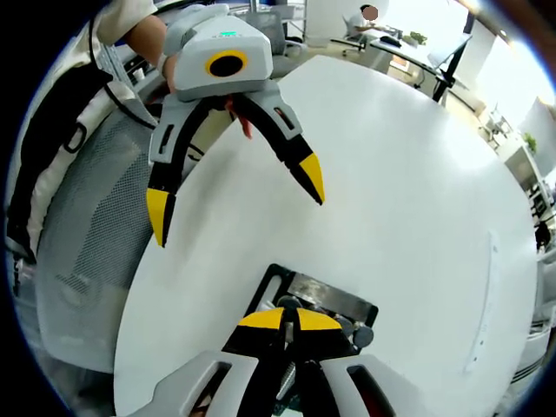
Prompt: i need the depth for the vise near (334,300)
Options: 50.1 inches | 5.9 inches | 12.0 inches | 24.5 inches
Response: 5.9 inches

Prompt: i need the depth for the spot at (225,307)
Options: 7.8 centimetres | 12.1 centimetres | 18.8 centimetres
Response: 18.8 centimetres

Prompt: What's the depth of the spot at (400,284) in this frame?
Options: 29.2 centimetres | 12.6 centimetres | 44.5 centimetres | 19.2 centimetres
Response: 19.2 centimetres

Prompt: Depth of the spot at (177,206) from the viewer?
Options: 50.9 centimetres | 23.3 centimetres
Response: 23.3 centimetres

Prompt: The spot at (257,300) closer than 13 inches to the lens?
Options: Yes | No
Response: Yes

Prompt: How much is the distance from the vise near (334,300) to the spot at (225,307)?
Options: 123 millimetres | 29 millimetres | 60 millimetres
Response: 123 millimetres

